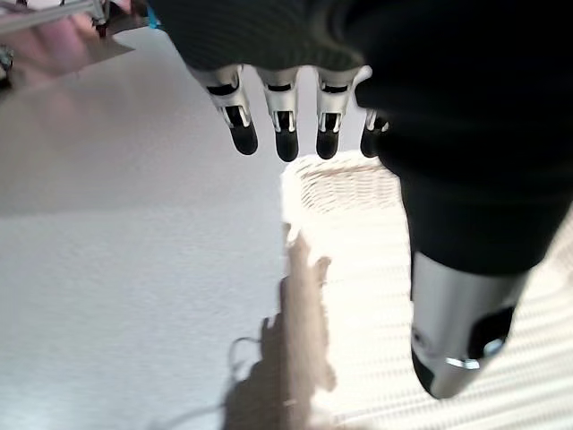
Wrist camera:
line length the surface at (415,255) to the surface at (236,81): 0.105 meters.
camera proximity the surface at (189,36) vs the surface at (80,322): The surface at (189,36).
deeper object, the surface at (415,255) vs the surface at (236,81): The surface at (236,81).
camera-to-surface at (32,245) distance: 0.354 meters.
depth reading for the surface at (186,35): 0.075 meters.
